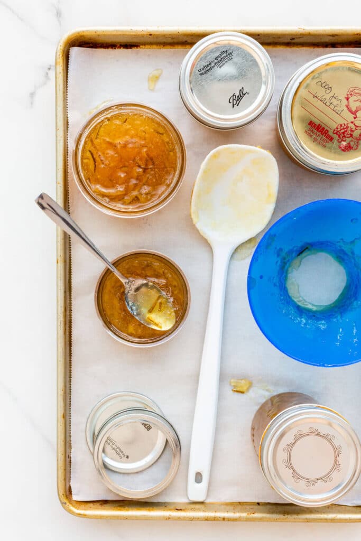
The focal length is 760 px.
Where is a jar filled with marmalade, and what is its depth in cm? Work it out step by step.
Pixel: (129, 159)
Edges: (125, 103), (133, 216)
Size in the image = √((133 − 125)² + (216 − 103)²) = 113 px
Physical size ≈ 8.6 cm
Depth = focal length × physical size / size in the image = 760 × 8.6 / 113 = 57.8 cm
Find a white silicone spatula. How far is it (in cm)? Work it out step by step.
Pixel: (225, 228)
Edges: (193, 498), (242, 147)
Size in the image = √((242 − 193)² + (498 − 147)²) = 354 px
Physical size ≈ 27.5 cm
Depth = focal length × physical size / size in the image = 760 × 27.5 / 354 = 59.0 cm
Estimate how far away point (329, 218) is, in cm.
56.8
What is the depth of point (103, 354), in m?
0.60
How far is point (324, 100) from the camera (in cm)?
55.7
